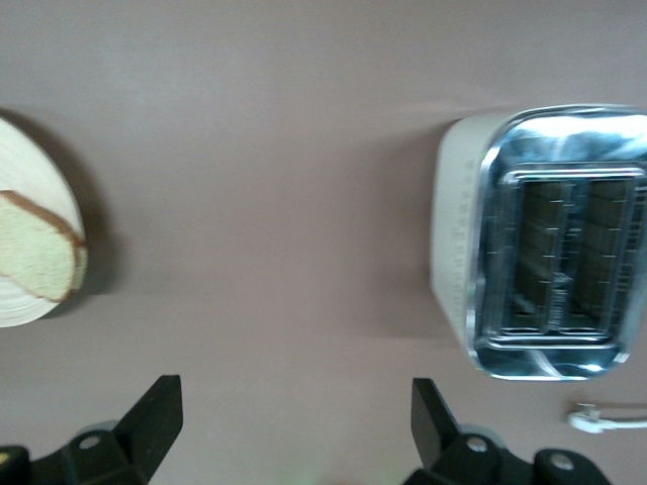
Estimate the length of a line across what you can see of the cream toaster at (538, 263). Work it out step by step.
Real size: about 24.7 cm
Edges: (538, 107), (538, 380)
Size in pixels = 380 - 107 = 273 px
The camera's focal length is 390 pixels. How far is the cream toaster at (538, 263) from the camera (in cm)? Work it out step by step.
Depth = focal length * real size / size in pixels = 390 * 24.7 / 273 = 35.3 cm
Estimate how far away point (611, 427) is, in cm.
57.6
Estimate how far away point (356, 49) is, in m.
0.46
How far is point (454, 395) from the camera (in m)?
0.58
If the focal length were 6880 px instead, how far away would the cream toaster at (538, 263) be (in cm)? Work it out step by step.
Depth = focal length * real size / size in pixels = 6880 * 24.7 / 273 = 622.5 cm
